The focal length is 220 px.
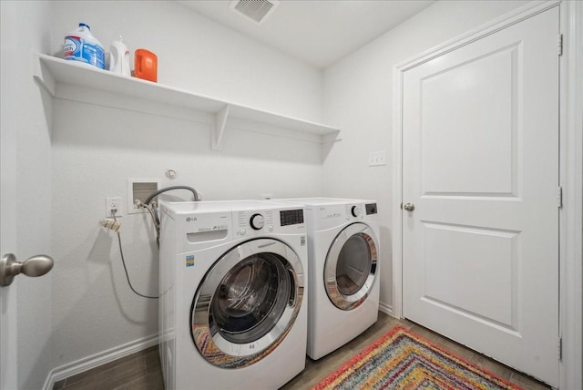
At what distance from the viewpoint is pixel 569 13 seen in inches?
43.0

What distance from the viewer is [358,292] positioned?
1.53 meters

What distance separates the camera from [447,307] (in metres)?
1.54

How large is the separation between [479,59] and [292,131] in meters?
1.45

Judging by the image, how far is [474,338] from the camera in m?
1.42

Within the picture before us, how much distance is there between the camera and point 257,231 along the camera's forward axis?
3.34ft

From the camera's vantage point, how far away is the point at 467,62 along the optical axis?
4.73ft

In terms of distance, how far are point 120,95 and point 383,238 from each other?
2.18m

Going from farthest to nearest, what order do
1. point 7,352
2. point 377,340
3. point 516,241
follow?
1. point 377,340
2. point 516,241
3. point 7,352

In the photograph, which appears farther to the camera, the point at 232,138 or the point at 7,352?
the point at 232,138

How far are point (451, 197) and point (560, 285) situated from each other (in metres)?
0.66

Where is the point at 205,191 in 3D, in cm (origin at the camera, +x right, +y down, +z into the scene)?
(-66, -2, 170)

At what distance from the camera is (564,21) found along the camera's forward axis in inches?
44.1

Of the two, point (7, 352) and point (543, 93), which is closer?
point (7, 352)

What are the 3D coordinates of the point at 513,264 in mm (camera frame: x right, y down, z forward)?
(1288, 405, 1286)

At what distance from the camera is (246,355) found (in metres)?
1.00

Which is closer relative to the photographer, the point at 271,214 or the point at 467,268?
the point at 271,214

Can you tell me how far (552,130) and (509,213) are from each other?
1.55 ft

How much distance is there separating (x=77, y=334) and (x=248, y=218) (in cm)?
127

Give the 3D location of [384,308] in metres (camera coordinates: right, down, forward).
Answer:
(0.80, 0.97, 1.89)

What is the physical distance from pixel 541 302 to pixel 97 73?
2.63m

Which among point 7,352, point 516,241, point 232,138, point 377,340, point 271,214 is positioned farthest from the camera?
point 232,138

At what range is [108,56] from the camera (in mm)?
1331
